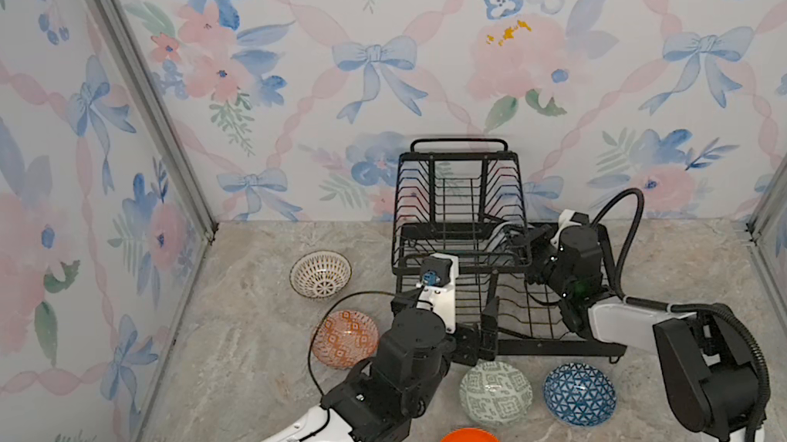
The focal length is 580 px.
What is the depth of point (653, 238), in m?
1.205
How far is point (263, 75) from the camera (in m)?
0.999
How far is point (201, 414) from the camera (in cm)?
95.8
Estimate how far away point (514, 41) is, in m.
0.960
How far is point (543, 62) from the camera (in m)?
0.985
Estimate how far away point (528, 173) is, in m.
1.166
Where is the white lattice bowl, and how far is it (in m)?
(322, 274), 1.116 m
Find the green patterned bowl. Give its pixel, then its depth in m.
(496, 394), 0.961 m
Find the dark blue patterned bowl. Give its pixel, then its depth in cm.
(581, 396), 96.3 cm
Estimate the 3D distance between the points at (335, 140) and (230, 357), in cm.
44.7
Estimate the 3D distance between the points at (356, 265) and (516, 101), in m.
0.442
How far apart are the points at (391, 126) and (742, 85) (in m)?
0.626
